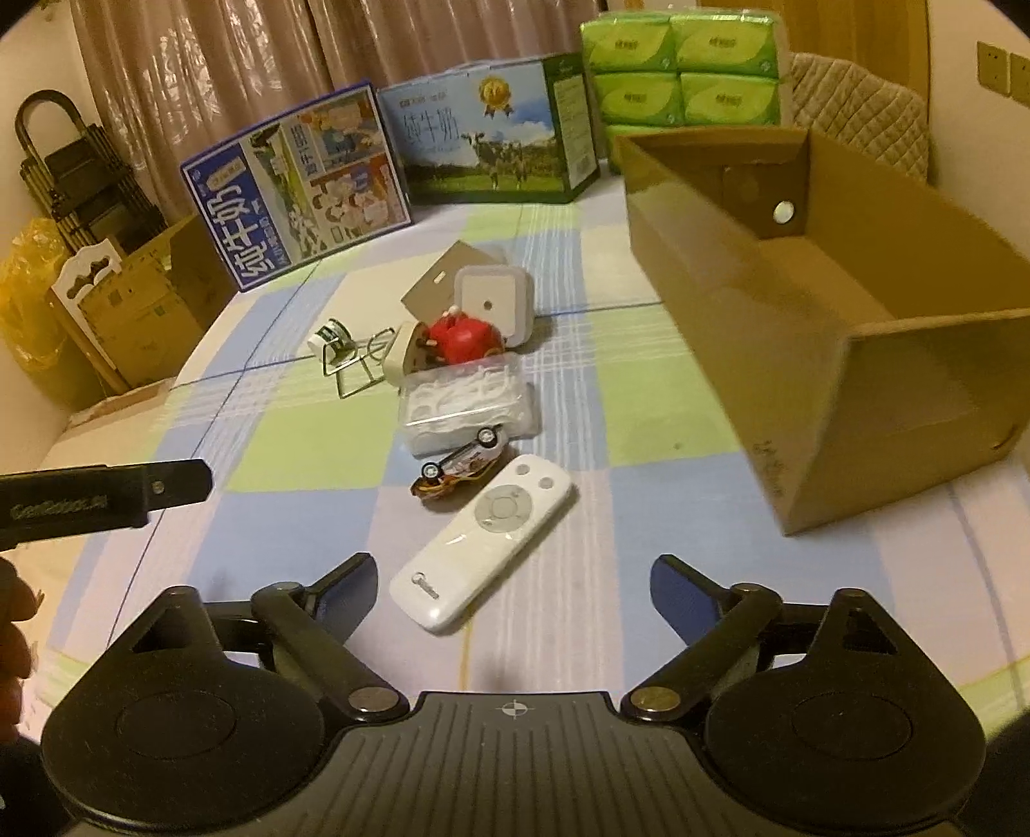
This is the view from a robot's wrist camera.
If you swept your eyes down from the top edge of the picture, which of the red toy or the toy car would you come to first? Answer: The red toy.
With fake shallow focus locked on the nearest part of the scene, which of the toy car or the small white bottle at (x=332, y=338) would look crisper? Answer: The toy car.
